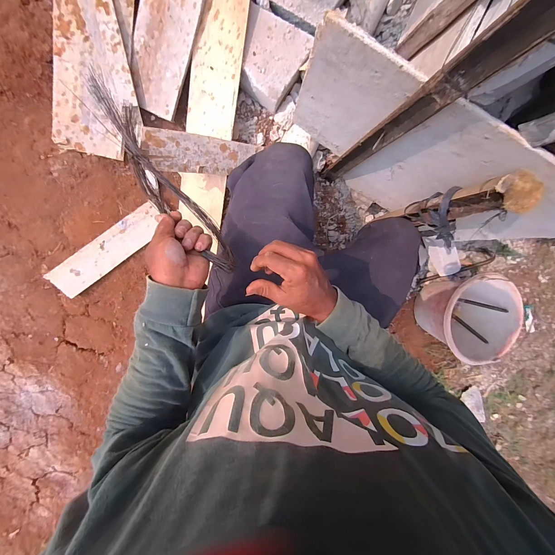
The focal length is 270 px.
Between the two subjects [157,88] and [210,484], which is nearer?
[210,484]

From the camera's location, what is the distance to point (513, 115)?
43.2 centimetres

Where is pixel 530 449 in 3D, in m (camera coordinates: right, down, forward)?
(1.050, 0.711, 1.101)

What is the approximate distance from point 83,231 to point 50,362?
36.2 centimetres

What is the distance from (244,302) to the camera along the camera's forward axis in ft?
1.59

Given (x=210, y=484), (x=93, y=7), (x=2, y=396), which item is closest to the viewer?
(x=210, y=484)

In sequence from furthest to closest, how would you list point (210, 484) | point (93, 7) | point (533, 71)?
point (93, 7) > point (533, 71) > point (210, 484)

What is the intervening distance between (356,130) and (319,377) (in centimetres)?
42.1

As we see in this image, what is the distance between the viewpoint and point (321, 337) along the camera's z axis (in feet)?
1.26

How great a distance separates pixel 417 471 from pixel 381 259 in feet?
1.38

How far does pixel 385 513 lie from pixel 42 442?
1093 mm

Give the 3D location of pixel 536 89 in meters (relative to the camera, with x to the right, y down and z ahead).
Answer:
(0.398, -0.290, 0.408)

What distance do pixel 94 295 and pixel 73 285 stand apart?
0.05 meters

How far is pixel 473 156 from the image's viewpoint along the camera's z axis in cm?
39.4

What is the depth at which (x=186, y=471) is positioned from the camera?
7.35 inches

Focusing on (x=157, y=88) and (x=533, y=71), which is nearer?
(x=533, y=71)

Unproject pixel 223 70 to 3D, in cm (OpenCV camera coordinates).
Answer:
(-11.3, -43.4, 55.8)

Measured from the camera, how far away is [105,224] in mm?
610

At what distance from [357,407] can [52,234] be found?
692mm

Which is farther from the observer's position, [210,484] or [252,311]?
[252,311]

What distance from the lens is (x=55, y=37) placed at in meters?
0.50

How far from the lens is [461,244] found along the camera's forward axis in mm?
990

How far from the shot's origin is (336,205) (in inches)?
29.93
